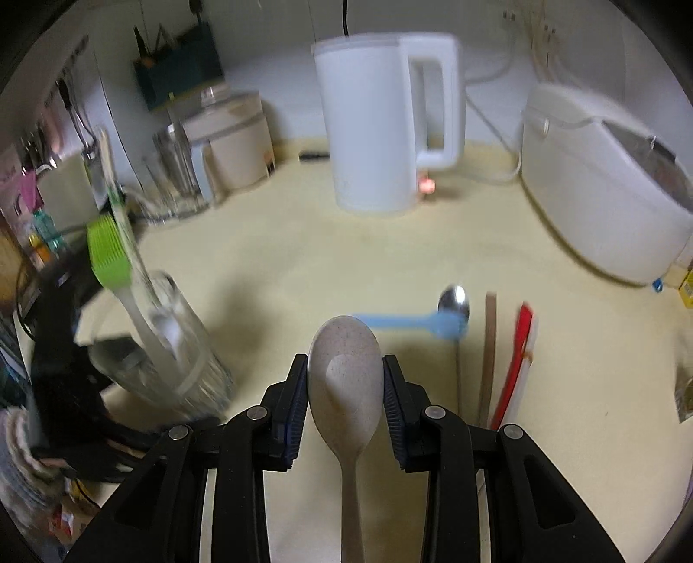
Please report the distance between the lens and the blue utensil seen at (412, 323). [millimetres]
229 mm
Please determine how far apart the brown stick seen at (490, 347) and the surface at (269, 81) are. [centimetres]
61.6 cm
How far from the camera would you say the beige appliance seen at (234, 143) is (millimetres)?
401 mm
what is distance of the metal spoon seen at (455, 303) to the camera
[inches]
8.7 in
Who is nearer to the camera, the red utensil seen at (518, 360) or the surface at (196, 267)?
the red utensil seen at (518, 360)
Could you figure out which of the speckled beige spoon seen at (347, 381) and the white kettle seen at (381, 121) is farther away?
the white kettle
